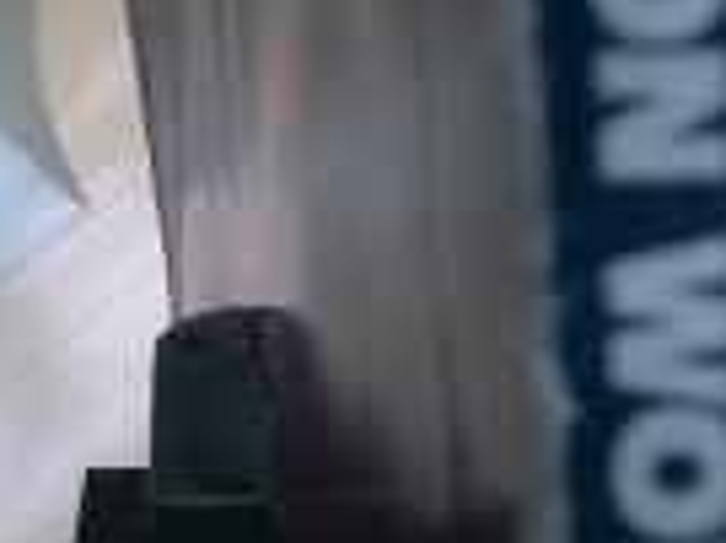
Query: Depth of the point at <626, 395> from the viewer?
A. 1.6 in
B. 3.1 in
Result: A. 1.6 in
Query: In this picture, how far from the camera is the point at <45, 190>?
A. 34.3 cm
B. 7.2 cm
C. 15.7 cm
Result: A. 34.3 cm
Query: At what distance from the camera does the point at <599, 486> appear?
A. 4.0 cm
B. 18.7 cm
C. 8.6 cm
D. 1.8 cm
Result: A. 4.0 cm
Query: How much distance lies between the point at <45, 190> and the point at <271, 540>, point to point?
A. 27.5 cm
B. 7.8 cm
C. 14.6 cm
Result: A. 27.5 cm
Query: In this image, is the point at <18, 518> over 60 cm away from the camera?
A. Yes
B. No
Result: B. No
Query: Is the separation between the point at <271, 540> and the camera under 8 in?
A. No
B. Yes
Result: B. Yes
